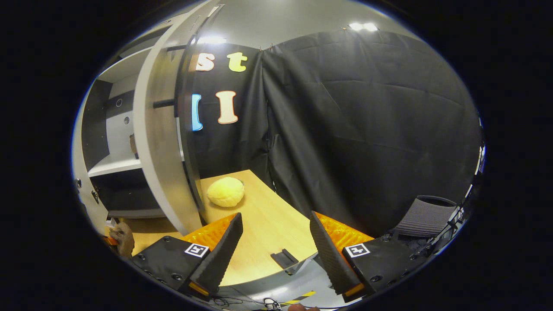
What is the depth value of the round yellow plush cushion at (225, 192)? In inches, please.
21.4 inches
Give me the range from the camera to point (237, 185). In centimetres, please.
59.0 centimetres
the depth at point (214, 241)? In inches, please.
3.2 inches
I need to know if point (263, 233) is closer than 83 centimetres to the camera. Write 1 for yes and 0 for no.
1
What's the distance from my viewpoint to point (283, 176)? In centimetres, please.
95.0 centimetres
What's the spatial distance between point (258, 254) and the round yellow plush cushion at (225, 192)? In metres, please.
0.319 metres
